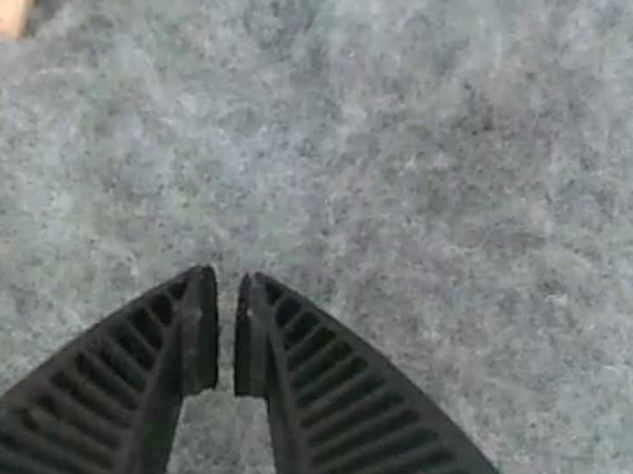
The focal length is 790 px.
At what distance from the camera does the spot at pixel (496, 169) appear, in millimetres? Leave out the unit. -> 153
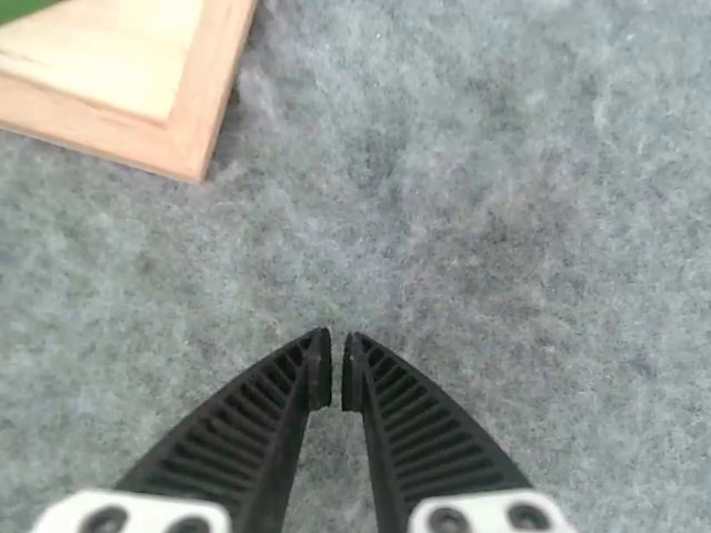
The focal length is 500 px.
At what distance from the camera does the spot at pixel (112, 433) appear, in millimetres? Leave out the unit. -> 125
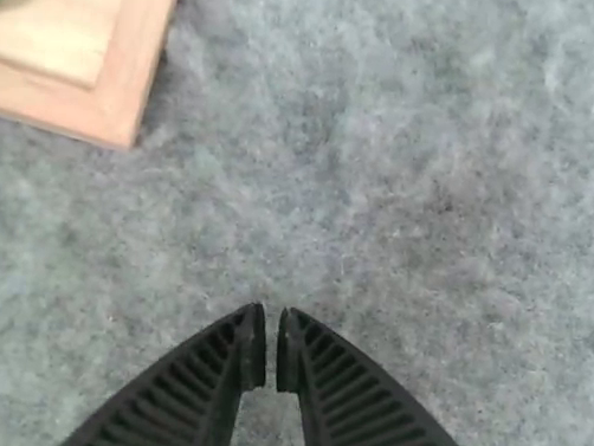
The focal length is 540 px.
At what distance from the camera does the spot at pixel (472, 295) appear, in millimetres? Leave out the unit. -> 152
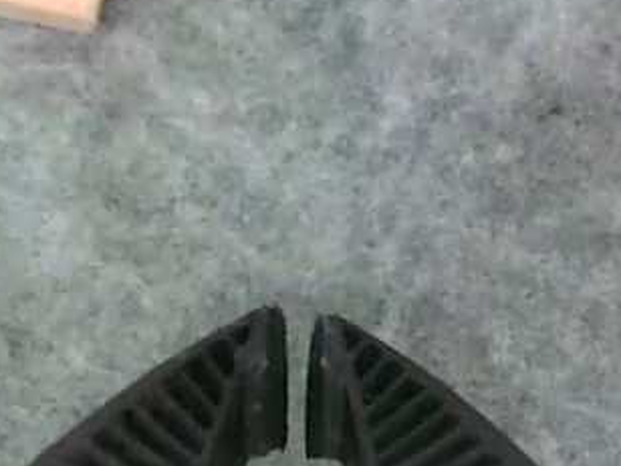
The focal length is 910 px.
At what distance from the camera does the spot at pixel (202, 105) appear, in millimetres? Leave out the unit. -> 134
